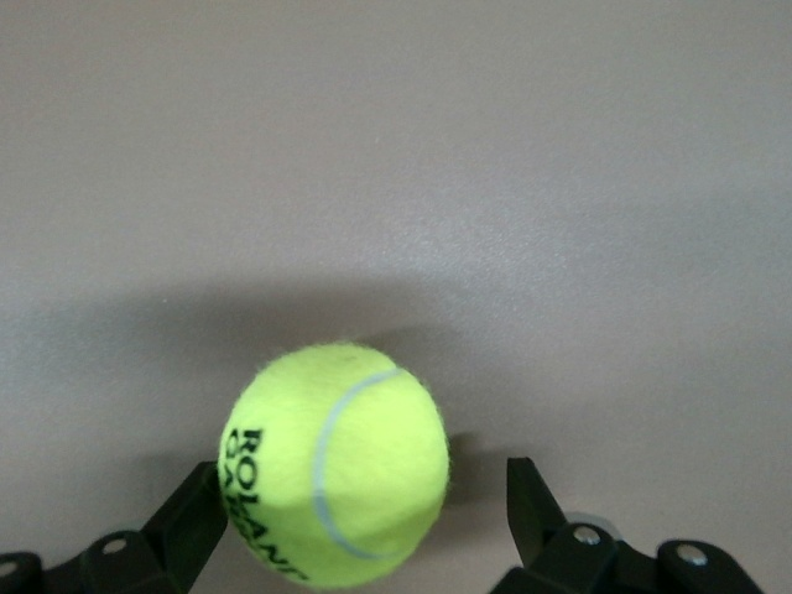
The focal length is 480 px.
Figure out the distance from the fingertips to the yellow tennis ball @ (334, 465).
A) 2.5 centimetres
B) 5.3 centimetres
B
